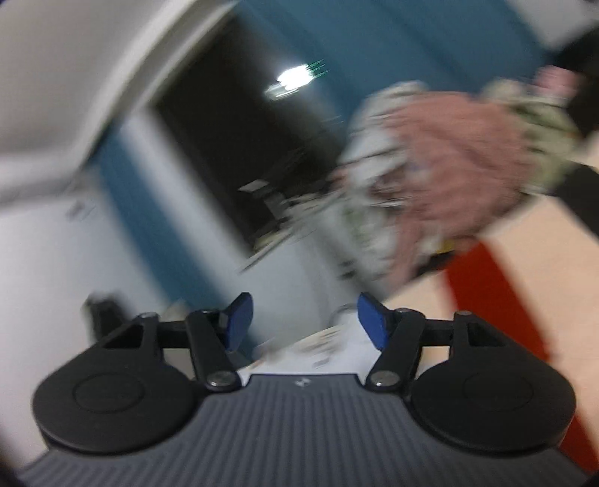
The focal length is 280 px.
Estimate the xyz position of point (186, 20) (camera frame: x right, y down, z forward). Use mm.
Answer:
(-829, -1494, 1398)

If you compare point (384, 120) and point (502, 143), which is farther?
point (384, 120)

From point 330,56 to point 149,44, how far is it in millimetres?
1244

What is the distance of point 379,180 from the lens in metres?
0.938

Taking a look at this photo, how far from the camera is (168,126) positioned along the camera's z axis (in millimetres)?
1790

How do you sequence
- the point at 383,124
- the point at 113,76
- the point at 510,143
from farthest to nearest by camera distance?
the point at 113,76
the point at 383,124
the point at 510,143

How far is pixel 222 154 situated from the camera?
1.762 m

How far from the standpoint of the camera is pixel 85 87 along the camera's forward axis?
1.363m

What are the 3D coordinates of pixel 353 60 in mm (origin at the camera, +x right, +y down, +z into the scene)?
(265, -914, 1258)

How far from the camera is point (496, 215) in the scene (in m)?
0.712

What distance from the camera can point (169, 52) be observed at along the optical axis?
153.6cm

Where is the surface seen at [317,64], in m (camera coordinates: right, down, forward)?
(0.071, -0.897, 1.300)

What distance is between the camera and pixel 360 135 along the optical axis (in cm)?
103.3

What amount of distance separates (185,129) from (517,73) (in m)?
2.198

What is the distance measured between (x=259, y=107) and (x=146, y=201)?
40.77 inches

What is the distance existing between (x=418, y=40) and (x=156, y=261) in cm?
222.6

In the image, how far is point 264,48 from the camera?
1512 mm

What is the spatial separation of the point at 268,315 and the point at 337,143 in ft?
3.896

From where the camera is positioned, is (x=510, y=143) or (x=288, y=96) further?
(x=288, y=96)

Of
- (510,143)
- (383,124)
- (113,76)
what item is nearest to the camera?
(510,143)

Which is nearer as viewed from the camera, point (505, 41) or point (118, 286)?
point (505, 41)

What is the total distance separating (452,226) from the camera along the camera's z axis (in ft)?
2.451

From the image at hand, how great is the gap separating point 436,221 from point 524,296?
0.617 m
